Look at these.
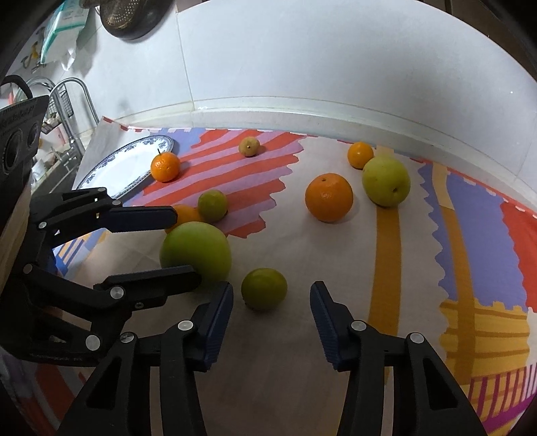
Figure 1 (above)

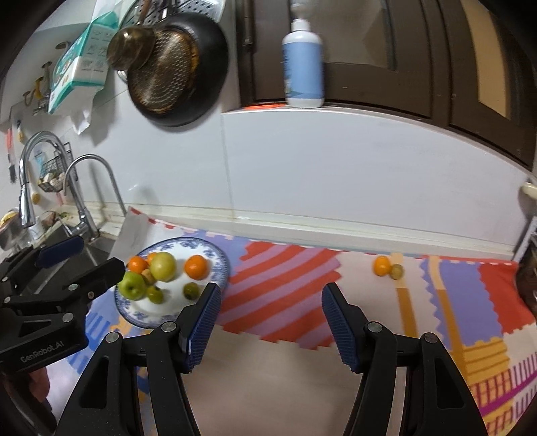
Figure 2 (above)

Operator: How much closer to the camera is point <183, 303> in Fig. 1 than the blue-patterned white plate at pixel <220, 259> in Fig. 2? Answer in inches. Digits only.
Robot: 8.5
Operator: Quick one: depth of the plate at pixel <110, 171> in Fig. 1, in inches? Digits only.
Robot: 11.4
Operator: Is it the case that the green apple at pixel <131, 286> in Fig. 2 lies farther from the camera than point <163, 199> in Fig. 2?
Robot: No
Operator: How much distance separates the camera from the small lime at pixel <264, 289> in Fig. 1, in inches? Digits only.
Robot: 4.7
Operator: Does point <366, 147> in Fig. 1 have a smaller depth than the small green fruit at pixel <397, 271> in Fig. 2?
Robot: Yes
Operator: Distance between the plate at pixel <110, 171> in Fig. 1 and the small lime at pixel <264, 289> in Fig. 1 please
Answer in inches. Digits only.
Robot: 14.7
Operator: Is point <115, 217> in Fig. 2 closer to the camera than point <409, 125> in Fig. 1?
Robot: No
